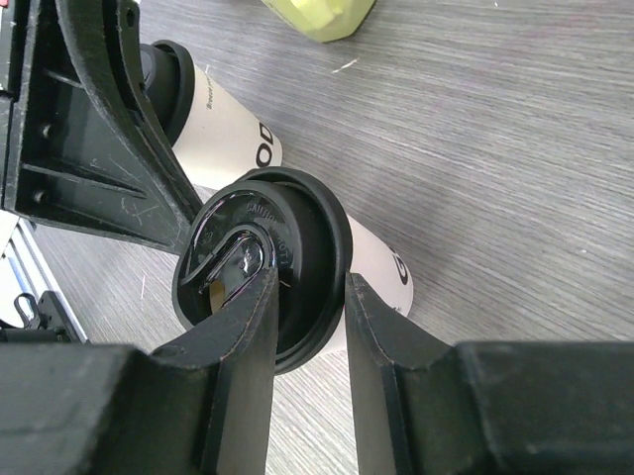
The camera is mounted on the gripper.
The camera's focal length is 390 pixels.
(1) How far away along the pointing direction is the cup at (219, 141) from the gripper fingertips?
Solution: 5.4 inches
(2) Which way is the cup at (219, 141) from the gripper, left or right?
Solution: left
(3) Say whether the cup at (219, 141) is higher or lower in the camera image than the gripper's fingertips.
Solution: higher
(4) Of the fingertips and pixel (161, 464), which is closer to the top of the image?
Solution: the fingertips
